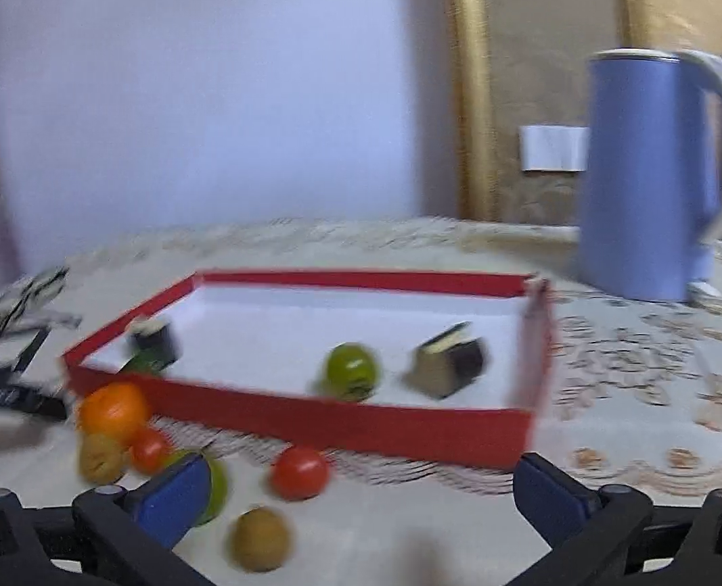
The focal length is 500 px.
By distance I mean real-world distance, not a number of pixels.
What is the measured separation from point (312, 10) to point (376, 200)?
1.459 feet

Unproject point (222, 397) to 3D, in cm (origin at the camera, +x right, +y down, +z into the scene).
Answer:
(-7.4, 5.5, 26.0)

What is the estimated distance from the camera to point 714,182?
36.3 centimetres

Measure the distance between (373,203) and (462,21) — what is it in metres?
0.427

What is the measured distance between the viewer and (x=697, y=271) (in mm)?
384

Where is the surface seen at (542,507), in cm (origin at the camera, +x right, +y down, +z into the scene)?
(4.3, 5.0, 10.5)

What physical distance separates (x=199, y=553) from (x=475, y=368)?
18.1cm

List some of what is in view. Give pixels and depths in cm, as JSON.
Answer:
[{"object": "brown fruit", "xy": [260, 539], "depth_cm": 17.1}, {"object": "green grape", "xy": [352, 370], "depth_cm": 28.1}, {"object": "red box", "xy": [436, 429], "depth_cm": 22.4}, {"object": "dark wedge", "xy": [450, 361], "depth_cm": 27.7}, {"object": "blue kettle", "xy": [649, 172], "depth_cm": 37.9}]

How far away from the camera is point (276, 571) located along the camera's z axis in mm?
176

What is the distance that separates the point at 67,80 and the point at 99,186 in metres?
0.305

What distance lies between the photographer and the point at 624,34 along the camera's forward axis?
2.648ft

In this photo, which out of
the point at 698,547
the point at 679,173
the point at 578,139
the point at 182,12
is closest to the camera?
the point at 698,547

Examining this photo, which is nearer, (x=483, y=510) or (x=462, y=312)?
(x=483, y=510)

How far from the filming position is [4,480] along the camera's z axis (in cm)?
22.9

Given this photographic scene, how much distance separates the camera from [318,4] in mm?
955

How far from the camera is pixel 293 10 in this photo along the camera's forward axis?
3.163ft

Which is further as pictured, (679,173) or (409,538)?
(679,173)

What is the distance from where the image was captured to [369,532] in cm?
19.5
